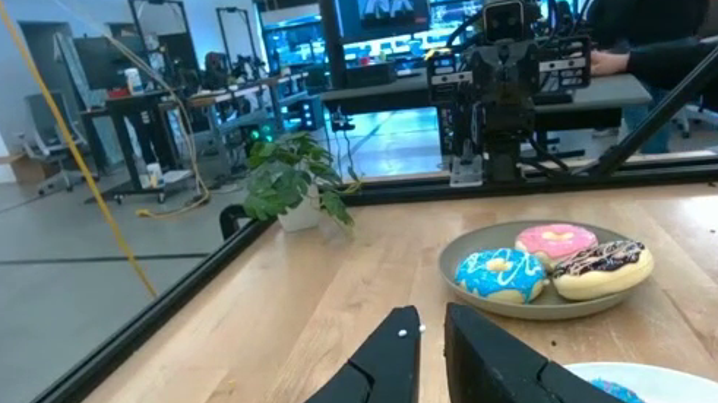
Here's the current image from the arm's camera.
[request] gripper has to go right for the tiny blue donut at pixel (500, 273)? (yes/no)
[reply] Yes.
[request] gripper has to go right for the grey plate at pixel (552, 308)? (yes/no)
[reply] Yes.
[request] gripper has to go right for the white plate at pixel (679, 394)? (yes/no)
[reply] Yes.
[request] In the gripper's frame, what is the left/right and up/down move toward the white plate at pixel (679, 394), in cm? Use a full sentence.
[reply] The in-plane displacement from the gripper axis to the white plate at pixel (679, 394) amounts to 17.3 centimetres right and 13.8 centimetres down.
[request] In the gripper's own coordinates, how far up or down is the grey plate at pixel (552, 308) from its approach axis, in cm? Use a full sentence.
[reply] The gripper's vertical error to the grey plate at pixel (552, 308), expressed in its own frame, is 13.5 centimetres down.
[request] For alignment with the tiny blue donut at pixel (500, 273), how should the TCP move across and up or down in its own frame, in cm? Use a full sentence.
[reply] To center the tiny blue donut at pixel (500, 273) on the tool axis, the gripper moves 9.6 centimetres right and 12.4 centimetres down.
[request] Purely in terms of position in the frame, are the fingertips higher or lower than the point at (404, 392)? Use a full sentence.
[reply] The fingertips are higher in the frame.
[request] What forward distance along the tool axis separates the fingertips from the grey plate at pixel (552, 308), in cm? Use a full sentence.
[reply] The approach-axis offset between the TCP and the grey plate at pixel (552, 308) is 24.9 centimetres.
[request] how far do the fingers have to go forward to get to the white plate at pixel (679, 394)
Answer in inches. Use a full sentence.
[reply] Measured along the approach axis, the fingertips are short of the white plate at pixel (679, 394) by 5.7 inches.
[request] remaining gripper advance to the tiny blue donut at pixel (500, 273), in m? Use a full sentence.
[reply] The along-axis distance from the fingertips to the tiny blue donut at pixel (500, 273) works out to 0.294 metres.
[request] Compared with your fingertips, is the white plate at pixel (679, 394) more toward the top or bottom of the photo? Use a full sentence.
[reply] The white plate at pixel (679, 394) is nearer the bottom of the photo than the fingertips.
